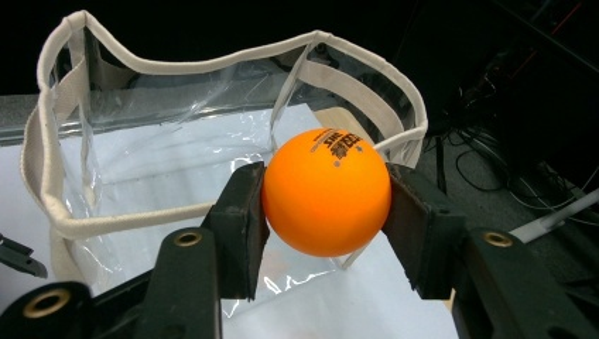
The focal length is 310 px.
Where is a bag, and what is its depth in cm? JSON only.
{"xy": [117, 187], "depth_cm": 36.4}
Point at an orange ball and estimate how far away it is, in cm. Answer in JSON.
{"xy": [327, 181], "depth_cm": 6.9}
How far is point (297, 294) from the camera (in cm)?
33.8
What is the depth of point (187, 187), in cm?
38.7
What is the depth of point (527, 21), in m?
0.841
